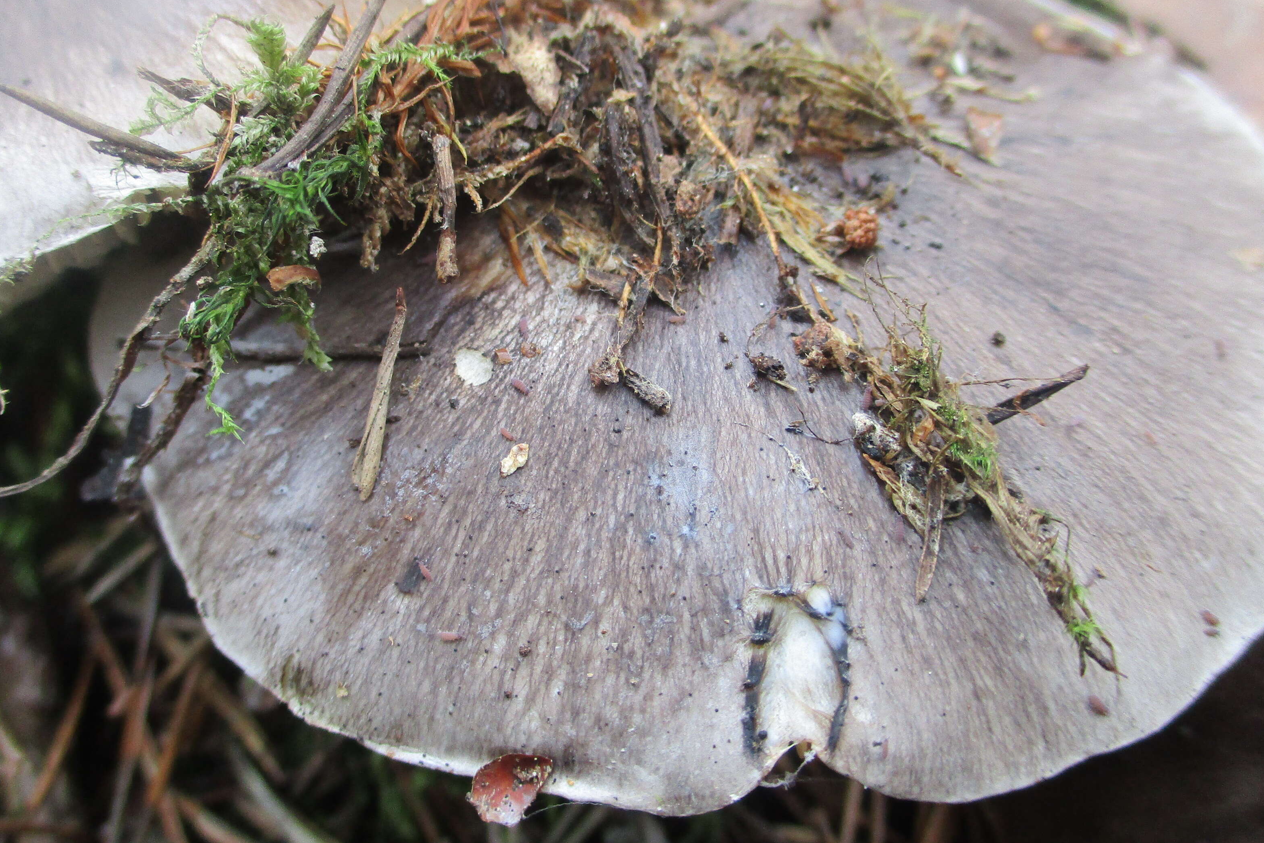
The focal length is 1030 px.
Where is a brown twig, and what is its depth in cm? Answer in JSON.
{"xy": [108, 394], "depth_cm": 7.9}
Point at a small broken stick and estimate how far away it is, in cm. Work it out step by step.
Location: (379, 408)
Opposite edges: (360, 501), (403, 287)
Size in pixels = sqrt((403 - 360)**2 + (501 - 287)**2) = 218 px
Actual size ~ 1.8 cm
Distance = focal length * actual size / size in pixels = 1030 * 1.8 / 218 = 8.5 cm
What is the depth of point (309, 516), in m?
0.08
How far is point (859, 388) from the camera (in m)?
0.08
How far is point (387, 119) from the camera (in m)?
0.09
